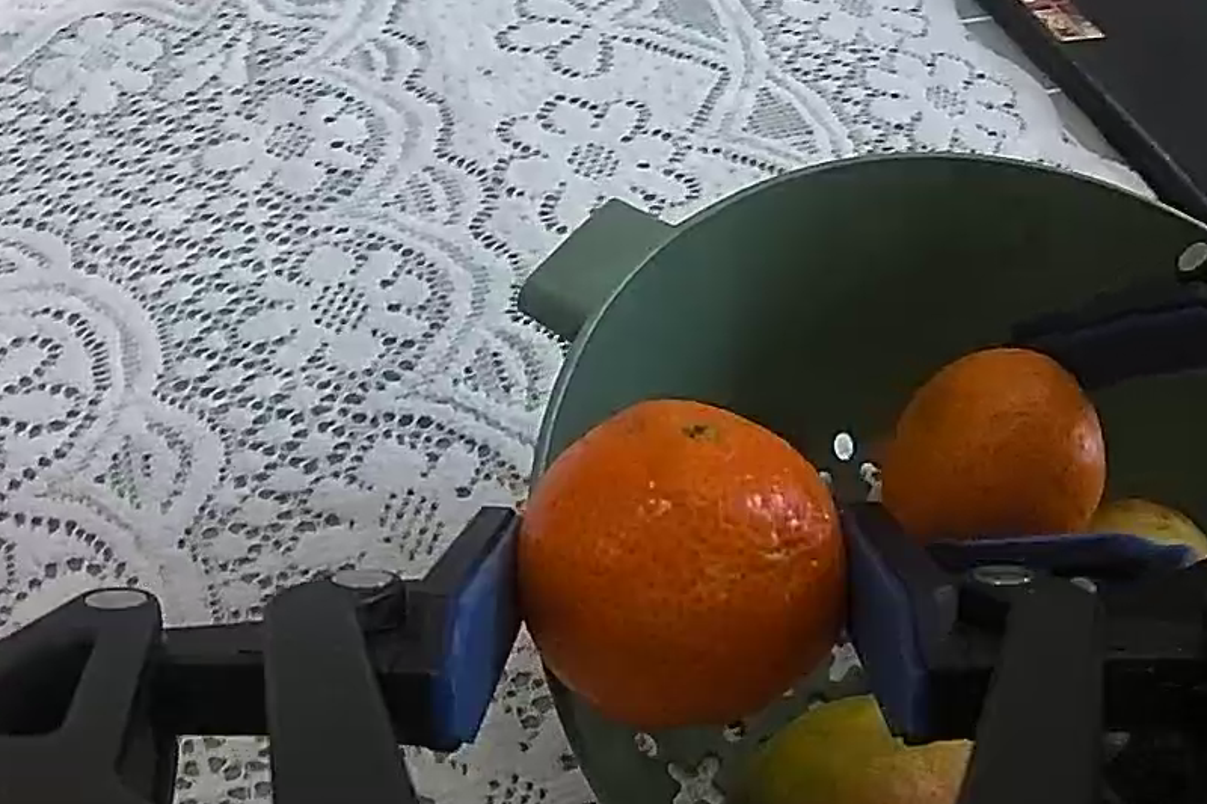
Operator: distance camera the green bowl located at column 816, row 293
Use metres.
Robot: 0.249 metres
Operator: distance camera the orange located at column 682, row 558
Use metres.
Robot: 0.126 metres
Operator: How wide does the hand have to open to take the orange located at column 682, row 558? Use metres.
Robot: 0.039 metres
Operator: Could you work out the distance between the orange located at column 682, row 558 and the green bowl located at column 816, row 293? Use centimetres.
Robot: 12.9 centimetres
